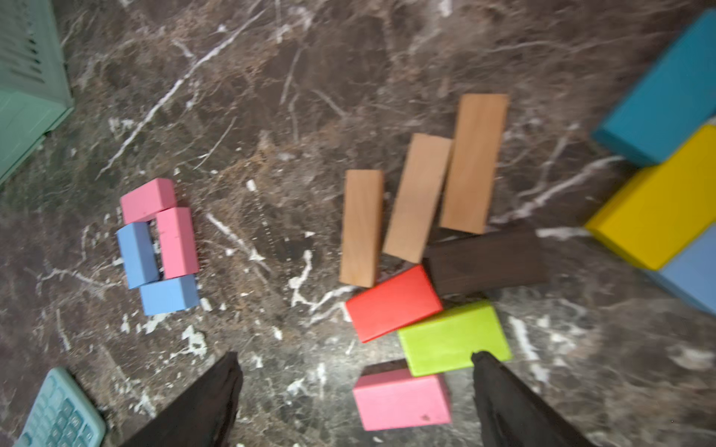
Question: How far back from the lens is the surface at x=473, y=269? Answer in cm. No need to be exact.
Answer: 15 cm

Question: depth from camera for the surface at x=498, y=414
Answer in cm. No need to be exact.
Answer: 8 cm

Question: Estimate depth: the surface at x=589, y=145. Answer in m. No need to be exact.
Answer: 0.14 m

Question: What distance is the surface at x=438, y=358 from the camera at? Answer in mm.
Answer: 158 mm

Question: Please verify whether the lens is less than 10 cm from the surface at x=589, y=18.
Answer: No

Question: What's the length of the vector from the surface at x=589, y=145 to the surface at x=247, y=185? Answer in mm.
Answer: 241 mm

